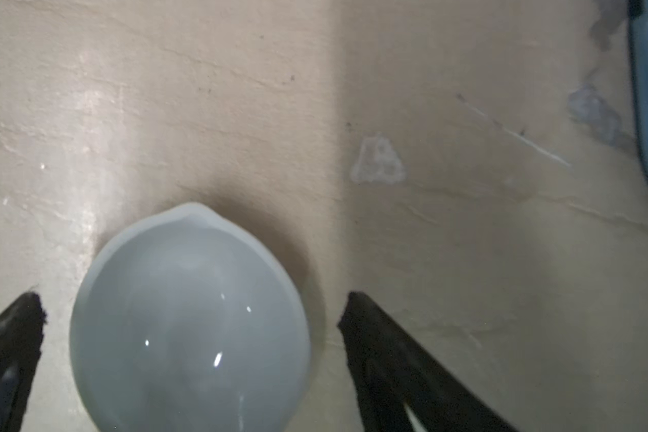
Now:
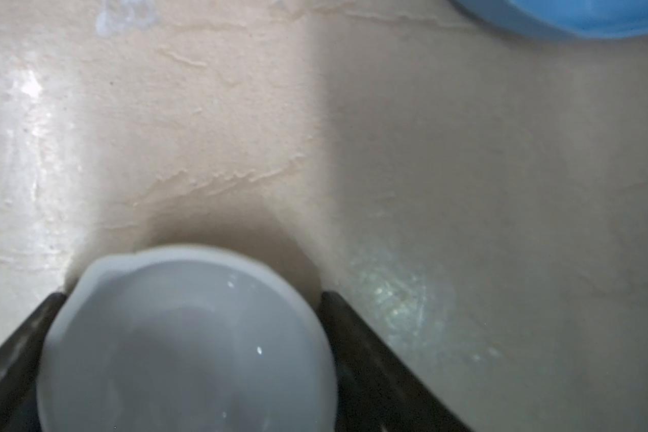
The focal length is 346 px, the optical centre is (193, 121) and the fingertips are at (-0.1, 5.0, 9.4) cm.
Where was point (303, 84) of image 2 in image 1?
[524, 257]
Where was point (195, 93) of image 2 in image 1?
[426, 245]
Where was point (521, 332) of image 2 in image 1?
out of view
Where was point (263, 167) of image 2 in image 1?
[478, 321]
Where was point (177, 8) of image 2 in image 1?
[421, 172]
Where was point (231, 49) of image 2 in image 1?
[463, 215]
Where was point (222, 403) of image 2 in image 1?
out of view
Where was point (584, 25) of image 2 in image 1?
out of view
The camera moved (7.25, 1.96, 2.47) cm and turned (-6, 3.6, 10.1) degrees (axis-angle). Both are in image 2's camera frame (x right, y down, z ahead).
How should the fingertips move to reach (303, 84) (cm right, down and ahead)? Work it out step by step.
In image 1: (524, 257)
Lens distortion: small
Without the rotation = (524, 257) rotated by (6, -3.6, -10.1) degrees = (491, 158)
Shift in x = 491 - 303 = 188 px
Pixels from centre = 491 - 193 = 298 px
Depth = (focal length · move right - pixels from centre · move ahead) / shift = (346 · 7.25 - 298 · 2.47) / 188 = (2508.5 - 736.06) / 188 = 1772.44 / 188 = 9.4 cm
Right of the camera = (x - centre x) · depth / focal length = (303 - 193) · 9.4 / 346 = 3.0 cm
Down from the camera = (y - centre y) · depth / focal length = (84 - 121) · 9.4 / 346 = -1.0 cm
From the fingertips = (right, down, depth) - fingertips = (3.0, -1.0, 9.4) - (-0.1, 5.0, 9.4) = (3.1, -6.0, 0.0) cm
Would the fingertips close on that exact spot? no
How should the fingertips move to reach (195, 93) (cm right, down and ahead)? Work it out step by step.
In image 1: (426, 245)
Lens distortion: small
Without the rotation = (426, 245) rotated by (6, -3.6, -10.1) degrees = (404, 164)
Shift in x = 404 - 195 = 209 px
Pixels from centre = 404 - 193 = 211 px
Depth = (focal length · move right - pixels from centre · move ahead) / shift = (346 · 7.25 - 211 · 2.47) / 209 = (2508.5 - 521.17) / 209 = 1987.33 / 209 = 9.5 cm
Right of the camera = (x - centre x) · depth / focal length = (195 - 193) · 9.5 / 346 = 0.1 cm
Down from the camera = (y - centre y) · depth / focal length = (93 - 121) · 9.5 / 346 = -0.8 cm
From the fingertips = (right, down, depth) - fingertips = (0.1, -0.8, 9.5) - (-0.1, 5.0, 9.4) = (0.2, -5.8, 0.1) cm
Would the fingertips close on that exact spot? no
